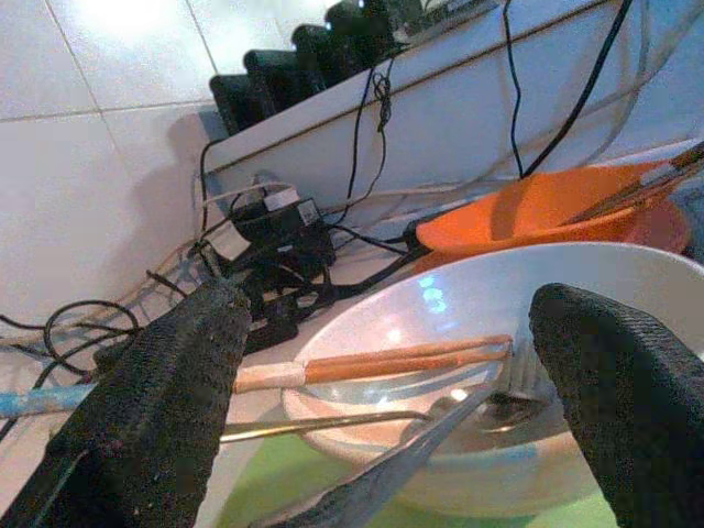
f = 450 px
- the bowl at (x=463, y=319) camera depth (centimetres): 24.3
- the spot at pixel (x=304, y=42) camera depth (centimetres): 66.0
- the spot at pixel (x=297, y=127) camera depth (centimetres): 64.3
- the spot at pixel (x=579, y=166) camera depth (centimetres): 50.4
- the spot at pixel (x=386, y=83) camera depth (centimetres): 52.8
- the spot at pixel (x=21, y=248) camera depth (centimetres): 53.3
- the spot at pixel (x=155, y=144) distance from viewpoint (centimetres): 71.6
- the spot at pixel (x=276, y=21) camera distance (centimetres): 105.7
